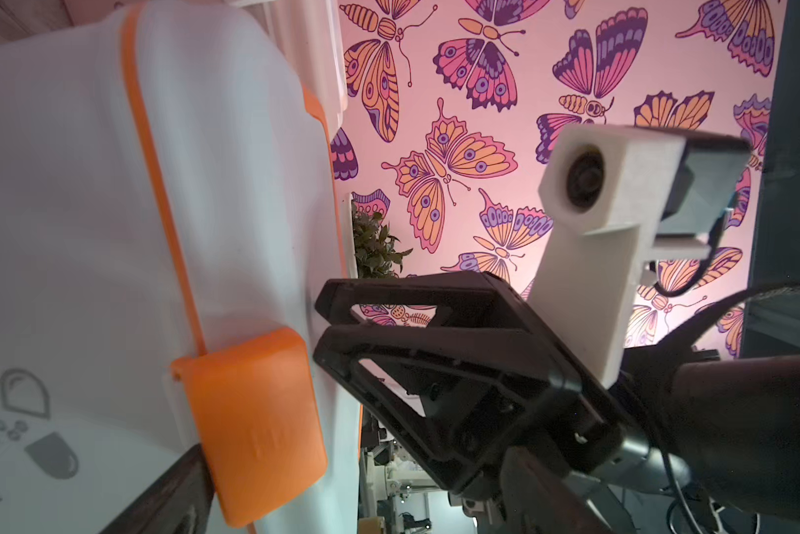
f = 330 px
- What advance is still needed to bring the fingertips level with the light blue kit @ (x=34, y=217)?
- 19 millimeters
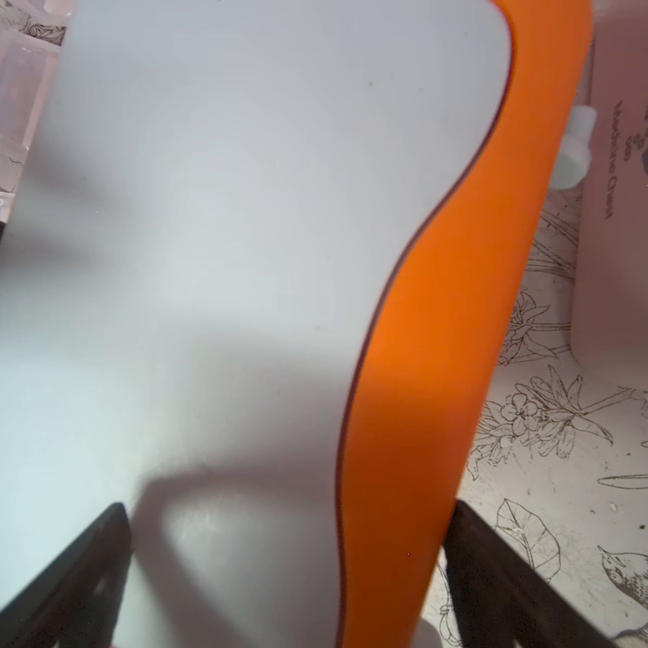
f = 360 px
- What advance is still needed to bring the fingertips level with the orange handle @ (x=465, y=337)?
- 7 millimeters
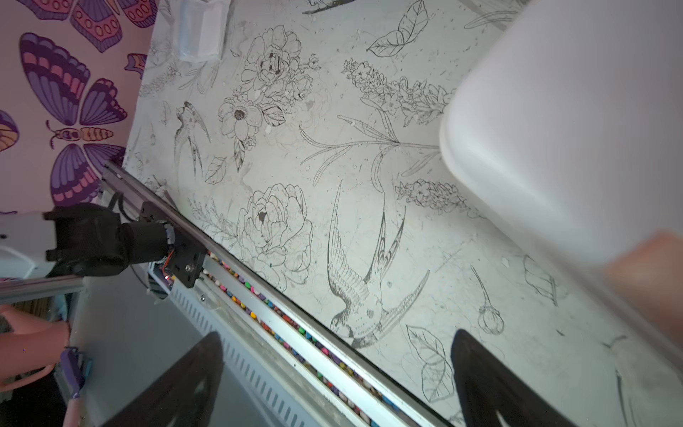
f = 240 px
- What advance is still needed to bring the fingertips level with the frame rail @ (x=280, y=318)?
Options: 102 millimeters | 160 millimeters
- 160 millimeters
